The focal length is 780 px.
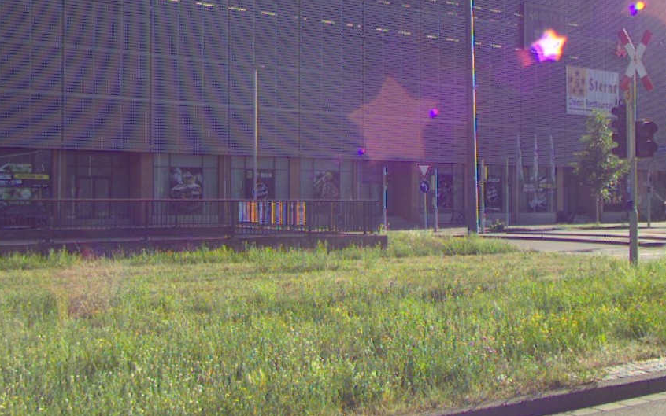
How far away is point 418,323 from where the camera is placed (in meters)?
8.47

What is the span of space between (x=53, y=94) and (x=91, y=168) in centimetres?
578

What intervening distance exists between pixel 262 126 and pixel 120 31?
1097 centimetres

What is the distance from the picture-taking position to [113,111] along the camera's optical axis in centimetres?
4536

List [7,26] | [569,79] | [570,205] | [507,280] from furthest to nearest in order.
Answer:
1. [570,205]
2. [569,79]
3. [7,26]
4. [507,280]

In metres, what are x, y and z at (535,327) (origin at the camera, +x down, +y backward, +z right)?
(1.13, -7.84, 1.98)

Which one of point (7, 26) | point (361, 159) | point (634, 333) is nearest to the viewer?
point (634, 333)

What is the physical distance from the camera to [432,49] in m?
59.7

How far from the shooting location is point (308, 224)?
26127 mm

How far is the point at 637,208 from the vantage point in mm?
73901

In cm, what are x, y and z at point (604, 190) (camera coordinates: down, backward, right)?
(-155, -7218, 2450)

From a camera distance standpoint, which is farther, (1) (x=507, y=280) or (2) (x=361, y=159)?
(2) (x=361, y=159)

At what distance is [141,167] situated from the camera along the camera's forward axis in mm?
47058

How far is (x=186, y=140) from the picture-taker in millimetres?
48041

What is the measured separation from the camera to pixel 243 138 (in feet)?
167

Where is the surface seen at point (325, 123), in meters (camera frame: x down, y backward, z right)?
(-5.66, -54.00, -0.62)

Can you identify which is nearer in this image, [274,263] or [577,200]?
[274,263]

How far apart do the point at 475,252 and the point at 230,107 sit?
31.2 metres

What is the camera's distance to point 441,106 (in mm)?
60610

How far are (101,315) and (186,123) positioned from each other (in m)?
40.3

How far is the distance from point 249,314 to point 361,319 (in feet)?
4.19

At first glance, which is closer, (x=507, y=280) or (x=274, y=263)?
(x=507, y=280)

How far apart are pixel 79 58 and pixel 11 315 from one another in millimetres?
38166
